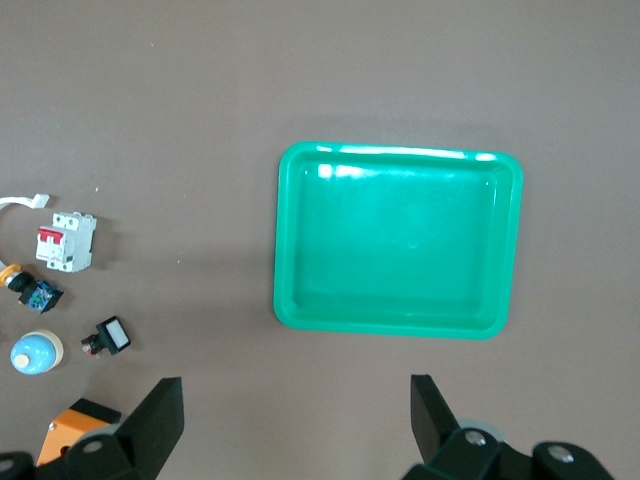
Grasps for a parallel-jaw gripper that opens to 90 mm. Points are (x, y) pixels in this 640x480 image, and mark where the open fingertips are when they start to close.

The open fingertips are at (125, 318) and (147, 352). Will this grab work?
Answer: No

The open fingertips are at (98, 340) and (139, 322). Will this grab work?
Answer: No

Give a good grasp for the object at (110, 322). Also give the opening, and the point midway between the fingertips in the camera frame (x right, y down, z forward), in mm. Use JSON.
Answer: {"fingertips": [[96, 315], [127, 357]], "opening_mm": 78, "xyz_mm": [-318, 144, 581]}

